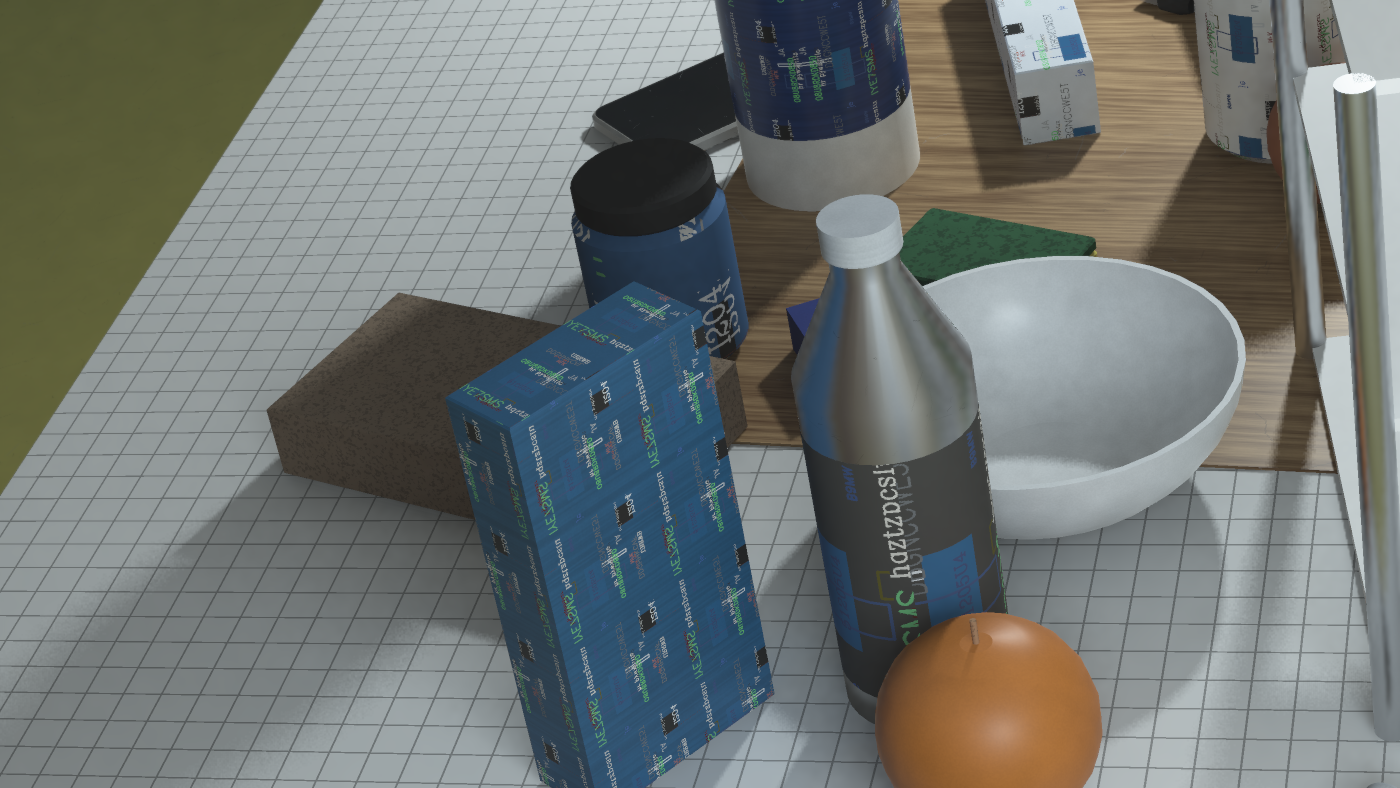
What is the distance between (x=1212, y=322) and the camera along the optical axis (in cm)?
137.1

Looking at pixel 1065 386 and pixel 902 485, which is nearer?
pixel 902 485

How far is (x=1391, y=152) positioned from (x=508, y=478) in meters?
0.383

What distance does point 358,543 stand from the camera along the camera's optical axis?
142.4 cm

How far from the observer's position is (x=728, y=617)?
1255 millimetres

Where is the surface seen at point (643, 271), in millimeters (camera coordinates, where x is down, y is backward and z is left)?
(-55, -1450, 25)

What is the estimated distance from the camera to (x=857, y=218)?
3.820 feet

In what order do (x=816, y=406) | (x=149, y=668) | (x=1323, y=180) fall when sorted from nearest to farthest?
(x=816, y=406) < (x=1323, y=180) < (x=149, y=668)

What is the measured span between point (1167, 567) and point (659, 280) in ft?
0.906

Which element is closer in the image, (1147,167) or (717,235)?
(717,235)

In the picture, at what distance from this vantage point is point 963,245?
1494 mm

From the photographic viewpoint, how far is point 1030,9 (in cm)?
164.6

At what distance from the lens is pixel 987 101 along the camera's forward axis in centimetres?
166.0

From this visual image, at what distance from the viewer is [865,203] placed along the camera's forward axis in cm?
117.2

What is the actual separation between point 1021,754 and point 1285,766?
11.6 centimetres

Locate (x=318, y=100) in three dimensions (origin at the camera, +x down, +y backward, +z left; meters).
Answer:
(-0.162, -1.787, 0.210)

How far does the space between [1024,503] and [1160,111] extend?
1.308 feet
